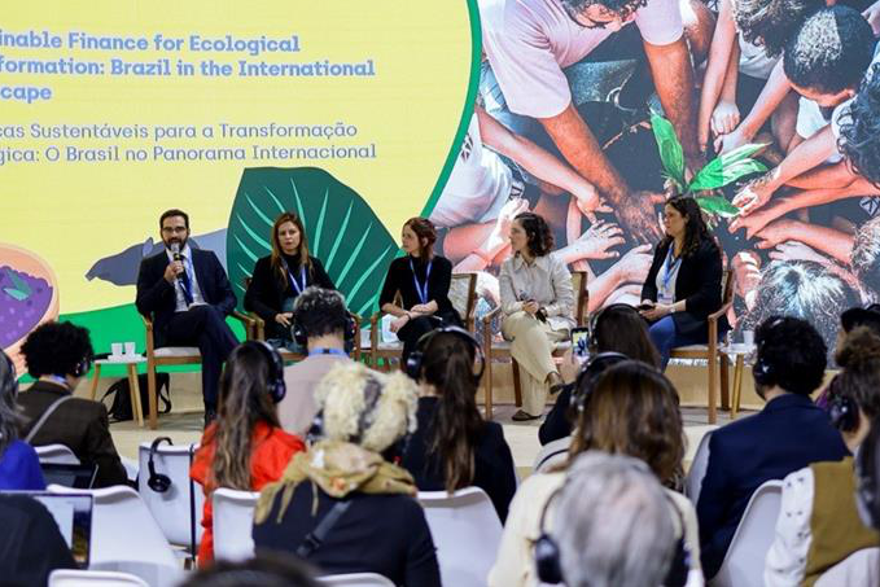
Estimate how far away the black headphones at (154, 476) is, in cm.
359.6
